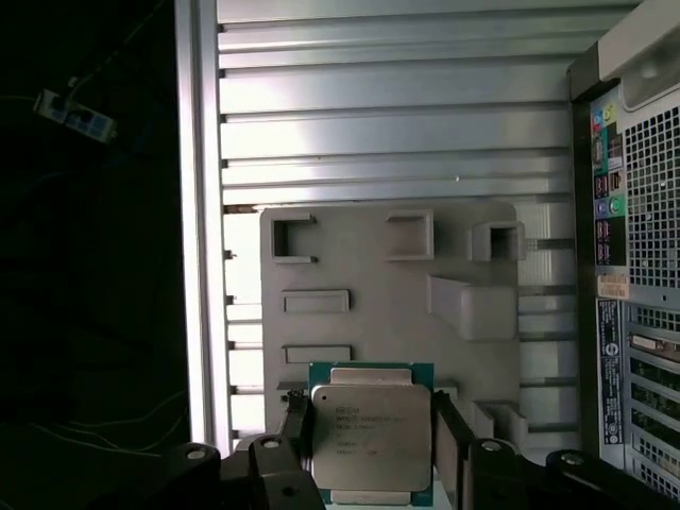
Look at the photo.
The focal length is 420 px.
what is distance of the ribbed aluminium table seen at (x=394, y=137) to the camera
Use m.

0.362 m

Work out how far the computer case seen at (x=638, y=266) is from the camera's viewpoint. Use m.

0.292 m

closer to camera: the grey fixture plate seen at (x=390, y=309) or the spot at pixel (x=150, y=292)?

The grey fixture plate seen at (x=390, y=309)

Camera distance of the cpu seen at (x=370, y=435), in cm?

14.3 cm

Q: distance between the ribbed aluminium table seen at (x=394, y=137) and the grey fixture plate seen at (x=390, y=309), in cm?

14.8 cm

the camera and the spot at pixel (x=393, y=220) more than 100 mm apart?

Yes

